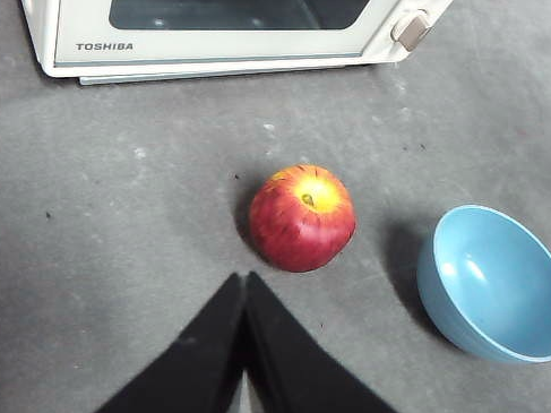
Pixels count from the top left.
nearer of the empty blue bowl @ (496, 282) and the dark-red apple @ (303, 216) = the dark-red apple
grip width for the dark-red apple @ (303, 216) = 7.7 cm
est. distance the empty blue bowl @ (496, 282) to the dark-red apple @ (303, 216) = 20.0 cm
